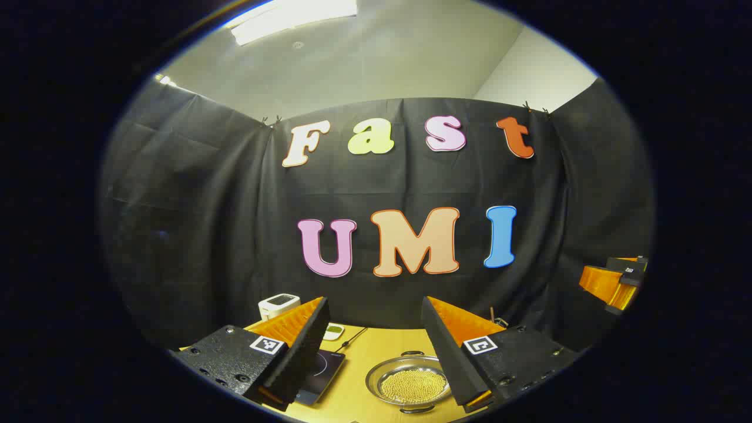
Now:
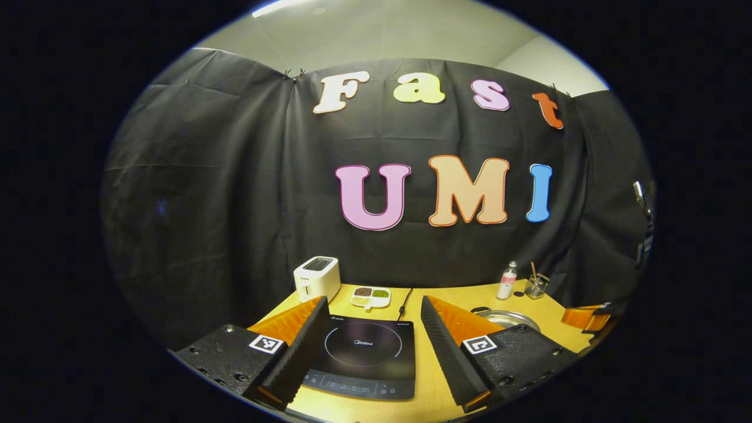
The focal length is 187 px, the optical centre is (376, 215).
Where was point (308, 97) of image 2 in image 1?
[280, 148]
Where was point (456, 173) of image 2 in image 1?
[398, 227]
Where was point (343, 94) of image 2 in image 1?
[306, 147]
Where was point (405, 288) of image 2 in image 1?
[359, 326]
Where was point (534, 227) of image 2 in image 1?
[496, 271]
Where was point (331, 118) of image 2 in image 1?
[295, 172]
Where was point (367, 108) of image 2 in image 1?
[324, 163]
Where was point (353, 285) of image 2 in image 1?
hidden
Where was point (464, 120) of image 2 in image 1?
[412, 168]
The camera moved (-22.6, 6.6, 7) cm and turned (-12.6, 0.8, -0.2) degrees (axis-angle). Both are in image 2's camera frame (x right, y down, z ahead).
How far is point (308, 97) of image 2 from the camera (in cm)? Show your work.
Match in image 1: (280, 148)
Lens distortion: too large to triangulate
Estimated depth ≈ 76.0 cm
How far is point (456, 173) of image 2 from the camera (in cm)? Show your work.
Match in image 1: (398, 227)
Lens distortion: too large to triangulate
Estimated depth ≈ 66.1 cm
